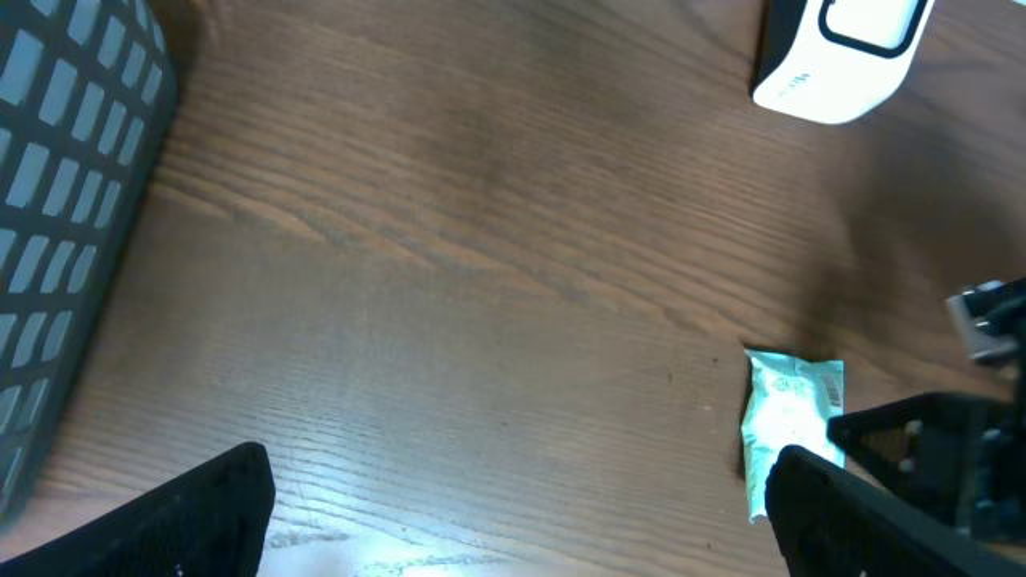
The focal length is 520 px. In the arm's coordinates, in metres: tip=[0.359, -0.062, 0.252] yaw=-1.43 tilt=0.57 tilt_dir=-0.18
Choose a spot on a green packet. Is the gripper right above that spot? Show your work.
Green packet: at (795, 401)
Where the gripper would land: (436, 370)
Gap right in the picture ≈ 0.269 m
Gap up in the picture ≈ -0.023 m
Picture right, in the arm's axes = (cos(yaw), sin(yaw)) = (cos(-1.43), sin(-1.43)) = (0.140, -0.990)
Picture up, in the arm's axes = (-sin(yaw), cos(yaw)) = (0.990, 0.140)
Move = gap right × picture right + gap up × picture up = 0.269 × (0.140, -0.990) + (-0.023) × (0.990, 0.140) = (0.015, -0.270) m
Target = tip + move = (0.359, -0.062) + (0.015, -0.270) = (0.374, -0.332) m
Length of the move = √(0.015² + (-0.270)²) = 0.270 m
Lined up (within 0.02 m)? 0.270 ≥ 0.02, so no
